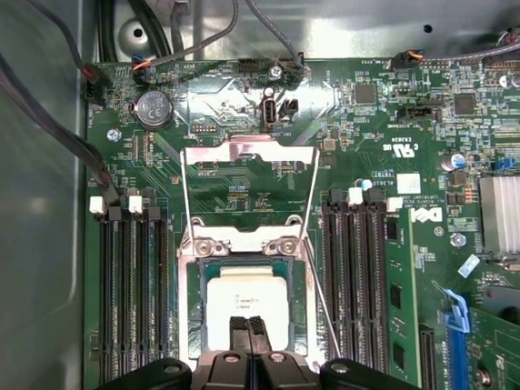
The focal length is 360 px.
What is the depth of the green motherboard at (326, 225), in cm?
20.5
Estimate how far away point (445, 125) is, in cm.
20.9
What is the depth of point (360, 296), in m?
0.196
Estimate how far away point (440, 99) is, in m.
0.209
